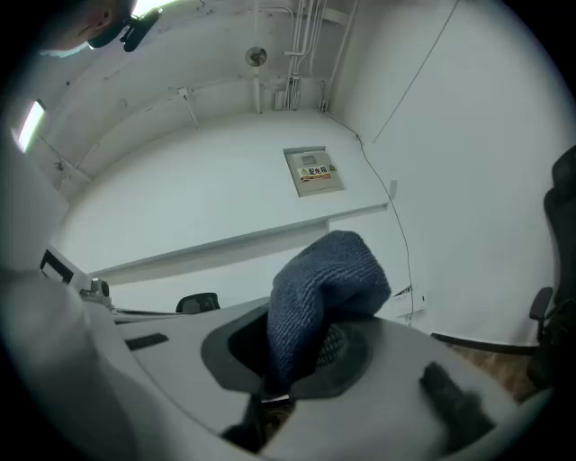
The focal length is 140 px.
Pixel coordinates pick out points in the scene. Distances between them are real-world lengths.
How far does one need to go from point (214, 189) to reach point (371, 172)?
1.469 m

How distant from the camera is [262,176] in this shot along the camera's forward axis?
1.066 metres

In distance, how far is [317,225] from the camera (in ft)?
3.770

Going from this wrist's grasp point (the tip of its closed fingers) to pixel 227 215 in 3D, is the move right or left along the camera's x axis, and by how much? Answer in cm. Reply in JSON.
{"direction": "left", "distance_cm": 44.6}

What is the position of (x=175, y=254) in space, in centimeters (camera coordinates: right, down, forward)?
(-90.2, 18.8, 88.7)

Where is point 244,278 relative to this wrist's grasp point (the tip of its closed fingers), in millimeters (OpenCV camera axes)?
(-336, 311, 863)

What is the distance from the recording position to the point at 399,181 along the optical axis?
1.008 metres

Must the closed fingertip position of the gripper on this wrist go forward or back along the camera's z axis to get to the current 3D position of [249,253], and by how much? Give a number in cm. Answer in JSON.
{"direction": "forward", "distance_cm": 92.2}

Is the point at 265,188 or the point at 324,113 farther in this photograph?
the point at 324,113

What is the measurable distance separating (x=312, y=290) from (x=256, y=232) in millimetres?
914

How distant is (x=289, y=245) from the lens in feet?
3.537

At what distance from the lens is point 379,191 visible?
3.714 feet

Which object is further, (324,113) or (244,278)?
(324,113)

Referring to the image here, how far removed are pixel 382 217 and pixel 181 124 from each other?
2.588m

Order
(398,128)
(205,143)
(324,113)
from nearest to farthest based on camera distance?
1. (398,128)
2. (205,143)
3. (324,113)

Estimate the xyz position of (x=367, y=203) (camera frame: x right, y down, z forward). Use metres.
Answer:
(0.677, -0.240, 1.077)

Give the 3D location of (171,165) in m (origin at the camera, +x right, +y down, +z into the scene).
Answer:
(-1.210, -0.670, 1.053)

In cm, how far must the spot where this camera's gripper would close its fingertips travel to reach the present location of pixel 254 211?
91.1

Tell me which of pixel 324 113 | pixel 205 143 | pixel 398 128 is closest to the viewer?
pixel 398 128

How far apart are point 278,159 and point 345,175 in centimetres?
62.2

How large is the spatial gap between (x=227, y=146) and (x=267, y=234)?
99.0cm

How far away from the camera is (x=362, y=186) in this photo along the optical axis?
1125mm

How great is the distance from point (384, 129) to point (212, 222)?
5.686 ft

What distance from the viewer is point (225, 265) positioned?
0.982 meters

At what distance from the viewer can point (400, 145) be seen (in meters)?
0.884

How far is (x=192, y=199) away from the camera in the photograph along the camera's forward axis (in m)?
0.953
